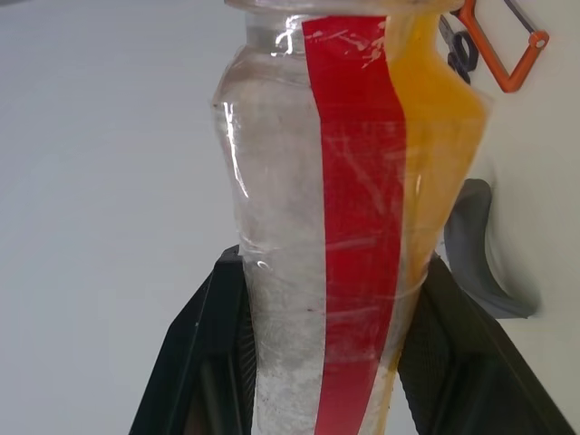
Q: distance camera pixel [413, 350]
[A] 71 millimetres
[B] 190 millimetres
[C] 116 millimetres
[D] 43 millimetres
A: A
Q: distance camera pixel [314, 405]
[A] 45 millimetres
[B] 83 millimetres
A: B
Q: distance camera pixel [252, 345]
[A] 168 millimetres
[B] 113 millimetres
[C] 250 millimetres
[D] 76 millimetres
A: D
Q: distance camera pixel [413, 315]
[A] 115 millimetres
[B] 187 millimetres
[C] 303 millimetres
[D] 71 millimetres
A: D
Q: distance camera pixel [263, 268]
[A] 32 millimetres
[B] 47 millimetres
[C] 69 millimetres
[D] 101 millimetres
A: C
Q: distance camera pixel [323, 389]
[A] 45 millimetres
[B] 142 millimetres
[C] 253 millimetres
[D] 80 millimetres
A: D
